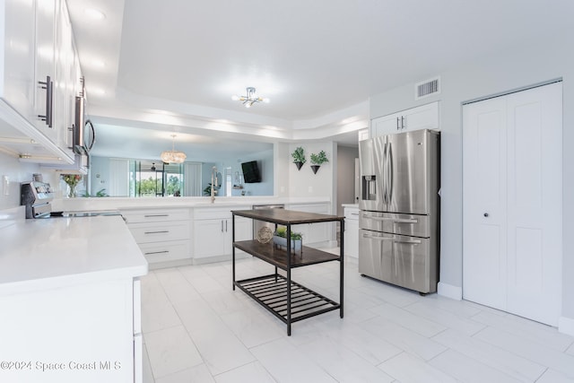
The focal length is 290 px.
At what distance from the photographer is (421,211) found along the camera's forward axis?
121 inches

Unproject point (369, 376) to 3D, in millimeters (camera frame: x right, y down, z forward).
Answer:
(500, 1126, 1761)

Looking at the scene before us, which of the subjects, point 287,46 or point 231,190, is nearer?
point 287,46

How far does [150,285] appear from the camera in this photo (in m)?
3.40

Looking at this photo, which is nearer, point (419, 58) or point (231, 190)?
point (419, 58)

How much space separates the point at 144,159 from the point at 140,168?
39 cm

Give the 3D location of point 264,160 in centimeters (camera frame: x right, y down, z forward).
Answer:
(-68, -93, 859)

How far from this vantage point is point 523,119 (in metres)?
2.61

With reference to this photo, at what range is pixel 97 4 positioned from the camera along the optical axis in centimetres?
176

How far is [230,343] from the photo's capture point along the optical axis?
214 centimetres

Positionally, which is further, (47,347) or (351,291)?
(351,291)

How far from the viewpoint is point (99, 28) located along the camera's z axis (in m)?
2.02

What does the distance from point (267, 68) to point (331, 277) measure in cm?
267

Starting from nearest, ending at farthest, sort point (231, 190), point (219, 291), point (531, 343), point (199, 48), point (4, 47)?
point (4, 47) < point (531, 343) < point (199, 48) < point (219, 291) < point (231, 190)

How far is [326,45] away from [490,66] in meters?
1.62

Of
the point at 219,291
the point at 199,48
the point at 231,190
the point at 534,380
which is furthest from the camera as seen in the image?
the point at 231,190

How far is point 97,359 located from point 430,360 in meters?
1.96

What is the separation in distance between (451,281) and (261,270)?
2334mm

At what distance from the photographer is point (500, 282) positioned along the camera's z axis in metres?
2.74

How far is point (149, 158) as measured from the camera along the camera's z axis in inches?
406

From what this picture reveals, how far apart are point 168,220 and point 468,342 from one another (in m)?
3.76

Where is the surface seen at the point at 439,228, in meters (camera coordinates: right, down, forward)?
(1.68, 0.40, 3.18)

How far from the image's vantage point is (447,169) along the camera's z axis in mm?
3123
